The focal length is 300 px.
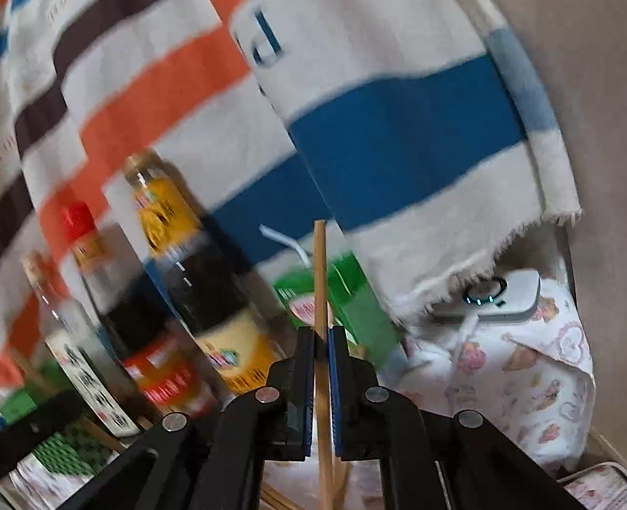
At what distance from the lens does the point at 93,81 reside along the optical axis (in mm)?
186

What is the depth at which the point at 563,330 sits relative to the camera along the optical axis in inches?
6.92

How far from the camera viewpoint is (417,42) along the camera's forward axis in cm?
13.9

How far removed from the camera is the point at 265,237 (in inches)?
9.89

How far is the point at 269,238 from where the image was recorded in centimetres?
25.1

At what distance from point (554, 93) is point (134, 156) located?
0.291 meters

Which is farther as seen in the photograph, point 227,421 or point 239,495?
point 227,421

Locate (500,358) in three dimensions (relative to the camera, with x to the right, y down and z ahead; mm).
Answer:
(145, 80, 192)

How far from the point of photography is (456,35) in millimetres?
138

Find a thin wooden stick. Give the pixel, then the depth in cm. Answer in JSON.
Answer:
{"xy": [320, 269], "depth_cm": 13.9}

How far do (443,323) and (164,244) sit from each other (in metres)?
0.233

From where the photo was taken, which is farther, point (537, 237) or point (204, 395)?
point (204, 395)

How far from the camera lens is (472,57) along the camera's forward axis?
142 millimetres

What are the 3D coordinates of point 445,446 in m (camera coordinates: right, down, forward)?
(0.034, 0.050, 0.062)

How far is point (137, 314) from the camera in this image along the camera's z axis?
0.801ft

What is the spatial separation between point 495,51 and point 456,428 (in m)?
0.196

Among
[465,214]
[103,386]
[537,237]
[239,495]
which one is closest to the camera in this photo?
[239,495]

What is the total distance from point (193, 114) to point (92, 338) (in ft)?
0.855
